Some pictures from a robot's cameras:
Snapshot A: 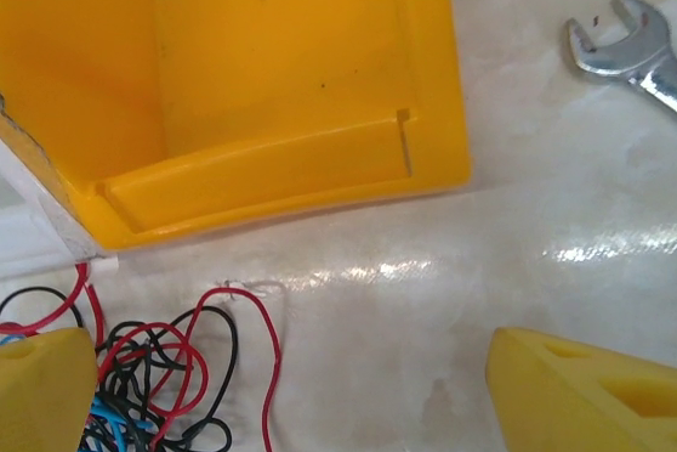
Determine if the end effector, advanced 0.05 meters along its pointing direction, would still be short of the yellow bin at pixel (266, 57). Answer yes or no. yes
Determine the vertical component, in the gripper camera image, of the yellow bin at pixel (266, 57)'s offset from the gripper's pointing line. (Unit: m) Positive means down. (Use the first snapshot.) -0.032
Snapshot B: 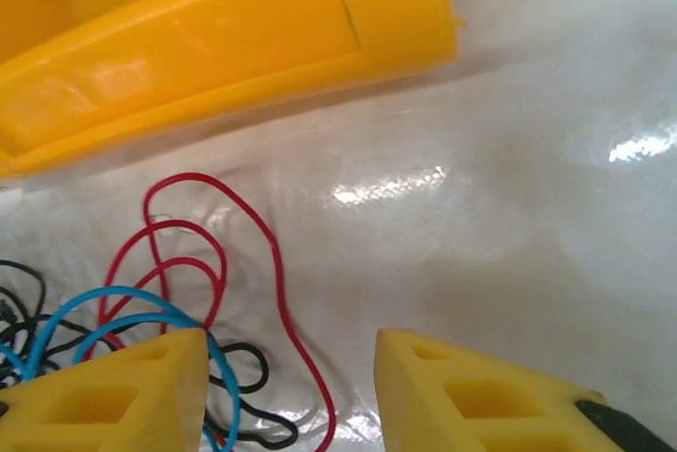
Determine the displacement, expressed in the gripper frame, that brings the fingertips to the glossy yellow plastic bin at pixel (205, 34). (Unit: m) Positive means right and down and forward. -0.016, -0.057, 0.019
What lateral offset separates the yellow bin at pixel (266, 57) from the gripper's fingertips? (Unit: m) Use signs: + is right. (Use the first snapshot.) -0.009
